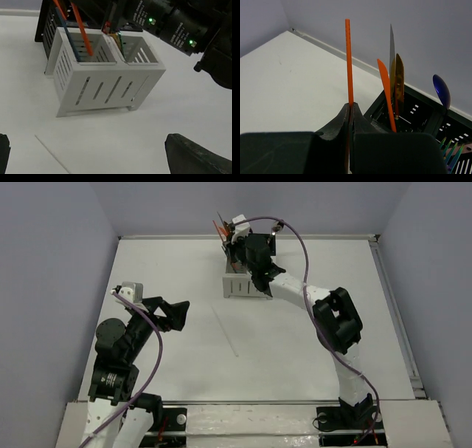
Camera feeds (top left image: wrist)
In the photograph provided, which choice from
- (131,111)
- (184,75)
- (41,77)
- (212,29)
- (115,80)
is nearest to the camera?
(212,29)

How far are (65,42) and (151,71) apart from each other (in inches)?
6.45

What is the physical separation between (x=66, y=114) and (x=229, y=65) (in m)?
0.303

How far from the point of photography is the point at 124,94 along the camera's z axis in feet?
1.748

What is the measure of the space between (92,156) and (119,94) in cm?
13.0

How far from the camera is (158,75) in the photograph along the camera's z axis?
523mm

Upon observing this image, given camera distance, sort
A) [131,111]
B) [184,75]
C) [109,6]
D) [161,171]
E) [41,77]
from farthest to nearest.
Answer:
[184,75] → [131,111] → [41,77] → [161,171] → [109,6]

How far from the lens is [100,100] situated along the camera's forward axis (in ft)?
1.692

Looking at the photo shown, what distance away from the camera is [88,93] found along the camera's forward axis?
1.593 feet

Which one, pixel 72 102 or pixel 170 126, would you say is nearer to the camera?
pixel 72 102

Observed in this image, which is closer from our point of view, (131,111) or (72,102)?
(72,102)

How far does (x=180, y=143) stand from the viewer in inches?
4.96

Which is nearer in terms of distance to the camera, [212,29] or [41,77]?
[212,29]

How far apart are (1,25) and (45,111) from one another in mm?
249

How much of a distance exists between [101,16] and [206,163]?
33.9 centimetres

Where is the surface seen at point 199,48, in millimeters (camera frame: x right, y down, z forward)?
(102, -47, 343)

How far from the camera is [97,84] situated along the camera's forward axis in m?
0.474

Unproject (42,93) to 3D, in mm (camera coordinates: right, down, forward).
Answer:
(-147, 13, 530)

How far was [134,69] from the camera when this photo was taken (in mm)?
481

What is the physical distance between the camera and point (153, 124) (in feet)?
1.946

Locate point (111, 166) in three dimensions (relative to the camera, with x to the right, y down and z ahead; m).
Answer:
(-0.009, 0.145, 0.483)

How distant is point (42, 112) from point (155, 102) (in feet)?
0.888

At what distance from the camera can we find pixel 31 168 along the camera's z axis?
1.383 feet
